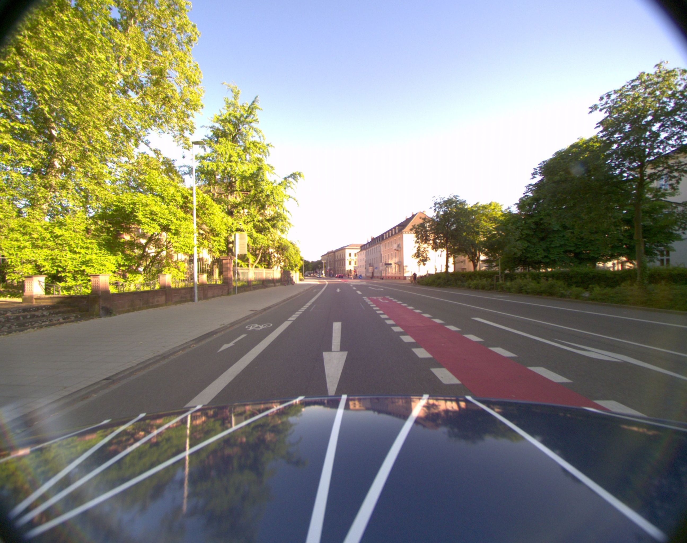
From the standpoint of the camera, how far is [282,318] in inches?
375

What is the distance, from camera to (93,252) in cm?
1154

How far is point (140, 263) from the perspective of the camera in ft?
43.4

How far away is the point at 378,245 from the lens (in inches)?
3090

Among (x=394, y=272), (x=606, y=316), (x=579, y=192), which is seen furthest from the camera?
(x=394, y=272)

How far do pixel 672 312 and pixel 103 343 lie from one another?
60.4 ft

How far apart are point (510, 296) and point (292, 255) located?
25.7 m

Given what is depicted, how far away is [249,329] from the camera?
7646mm

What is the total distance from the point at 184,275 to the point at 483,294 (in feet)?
71.9

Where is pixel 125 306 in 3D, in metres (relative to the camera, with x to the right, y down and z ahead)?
(-8.32, 1.23, 9.15)

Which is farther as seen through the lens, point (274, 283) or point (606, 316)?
point (274, 283)

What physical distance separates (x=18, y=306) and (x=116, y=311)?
11.4ft

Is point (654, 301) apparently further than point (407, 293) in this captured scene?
No

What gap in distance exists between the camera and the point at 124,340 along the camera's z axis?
6.01 metres

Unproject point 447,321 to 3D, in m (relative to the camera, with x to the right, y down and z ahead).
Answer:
(3.44, 1.58, 8.12)

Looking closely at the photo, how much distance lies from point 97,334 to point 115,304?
2.76 m

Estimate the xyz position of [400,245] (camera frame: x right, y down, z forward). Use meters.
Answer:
(13.64, -7.05, 59.44)

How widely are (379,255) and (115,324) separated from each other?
2859 inches

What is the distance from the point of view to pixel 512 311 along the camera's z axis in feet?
31.9

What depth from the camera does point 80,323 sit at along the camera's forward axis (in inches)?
306

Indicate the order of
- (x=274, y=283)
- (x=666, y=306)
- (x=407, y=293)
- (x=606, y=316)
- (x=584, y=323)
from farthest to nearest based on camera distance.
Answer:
(x=274, y=283) → (x=407, y=293) → (x=666, y=306) → (x=606, y=316) → (x=584, y=323)

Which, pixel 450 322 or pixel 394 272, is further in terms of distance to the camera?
pixel 394 272

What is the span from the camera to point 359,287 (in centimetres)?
2831
